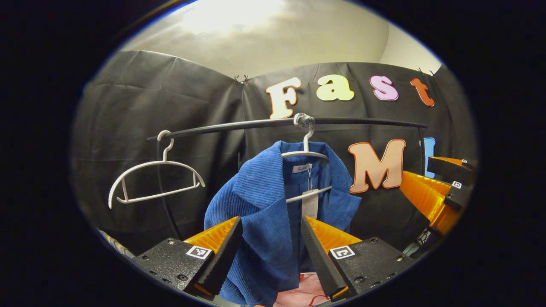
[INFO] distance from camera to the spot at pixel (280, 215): 15.5 cm.
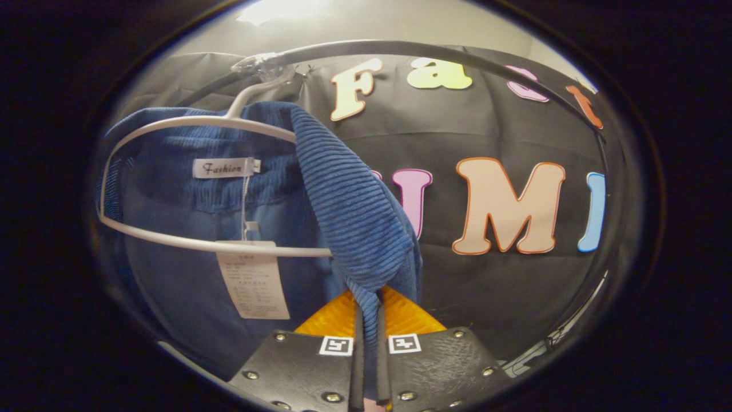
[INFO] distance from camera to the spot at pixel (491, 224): 41.3 cm.
